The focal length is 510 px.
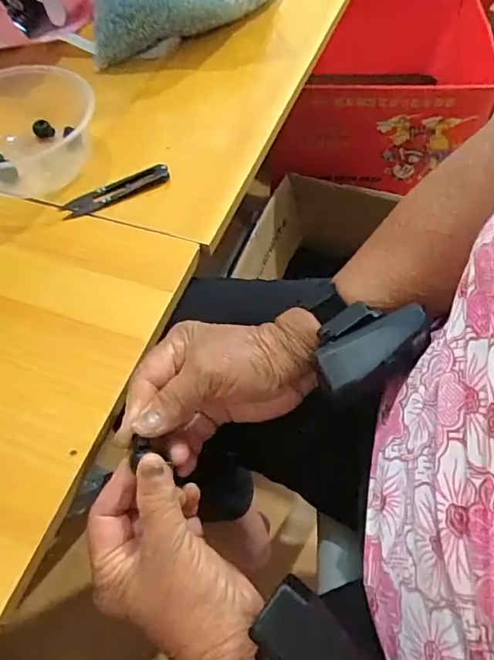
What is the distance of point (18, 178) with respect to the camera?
0.48 metres

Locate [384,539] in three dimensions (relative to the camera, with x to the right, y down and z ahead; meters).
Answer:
(0.072, 0.110, 0.267)

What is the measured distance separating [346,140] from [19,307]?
64.3 centimetres

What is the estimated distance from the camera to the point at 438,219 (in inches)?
11.70

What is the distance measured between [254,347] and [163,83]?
395mm

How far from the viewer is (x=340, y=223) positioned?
37.08 inches

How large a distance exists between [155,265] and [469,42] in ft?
3.25

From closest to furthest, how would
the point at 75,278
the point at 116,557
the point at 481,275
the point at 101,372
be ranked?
1. the point at 481,275
2. the point at 116,557
3. the point at 101,372
4. the point at 75,278

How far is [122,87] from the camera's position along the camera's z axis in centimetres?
56.2

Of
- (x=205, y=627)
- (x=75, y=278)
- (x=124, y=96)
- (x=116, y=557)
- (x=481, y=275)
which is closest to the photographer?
(x=481, y=275)

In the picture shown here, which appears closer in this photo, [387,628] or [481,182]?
[387,628]

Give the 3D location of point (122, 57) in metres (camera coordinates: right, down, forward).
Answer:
(-0.139, -0.304, 0.567)

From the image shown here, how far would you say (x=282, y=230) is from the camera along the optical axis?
37.02 inches

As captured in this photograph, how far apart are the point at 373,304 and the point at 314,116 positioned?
60.4 cm

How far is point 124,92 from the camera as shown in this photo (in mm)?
561

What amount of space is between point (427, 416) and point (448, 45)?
1069mm

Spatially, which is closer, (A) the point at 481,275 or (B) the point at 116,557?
(A) the point at 481,275

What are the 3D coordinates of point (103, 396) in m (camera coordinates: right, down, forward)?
(-0.101, 0.046, 0.357)

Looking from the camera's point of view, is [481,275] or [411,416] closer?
[481,275]

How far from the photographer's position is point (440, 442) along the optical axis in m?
0.23

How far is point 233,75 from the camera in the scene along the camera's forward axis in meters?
0.58

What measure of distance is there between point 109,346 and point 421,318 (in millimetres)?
223

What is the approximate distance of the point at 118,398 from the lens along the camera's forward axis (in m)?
0.35
